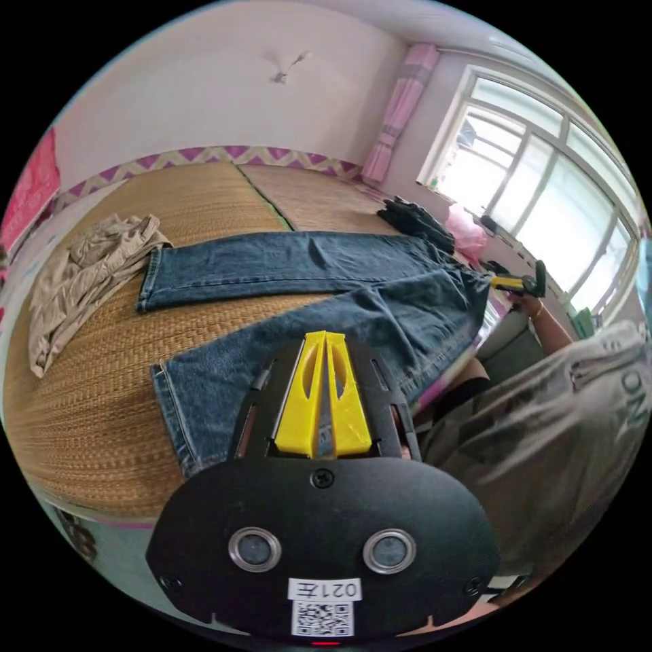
(1) what's the real distance the point at (203, 244) to the blue jeans at (299, 265)
I need it in cm.
Solution: ~27.8 cm
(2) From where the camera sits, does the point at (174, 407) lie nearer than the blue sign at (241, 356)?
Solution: The camera can't see the blue sign from here.
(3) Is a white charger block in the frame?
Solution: nope
